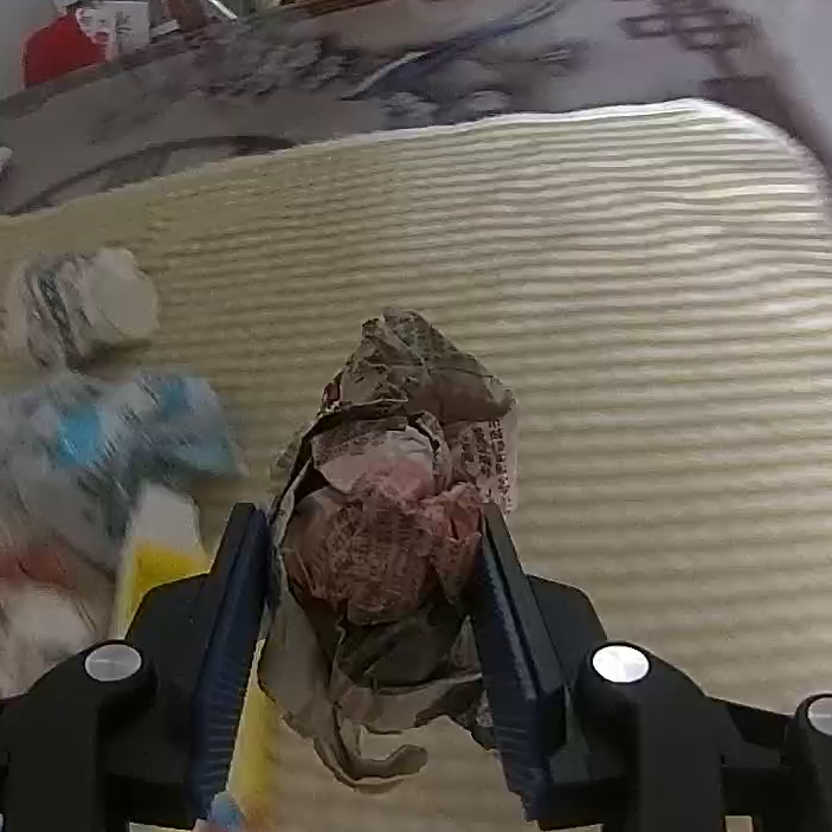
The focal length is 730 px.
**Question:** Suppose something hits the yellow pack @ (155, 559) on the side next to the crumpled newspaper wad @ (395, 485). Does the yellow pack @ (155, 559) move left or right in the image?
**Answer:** Left

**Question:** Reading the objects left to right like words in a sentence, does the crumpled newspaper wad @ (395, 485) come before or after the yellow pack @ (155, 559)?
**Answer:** After

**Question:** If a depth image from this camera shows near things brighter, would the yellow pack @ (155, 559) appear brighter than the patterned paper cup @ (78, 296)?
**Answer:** Yes

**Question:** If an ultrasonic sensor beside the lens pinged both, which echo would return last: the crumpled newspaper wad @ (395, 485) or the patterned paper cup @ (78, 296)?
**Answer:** The patterned paper cup

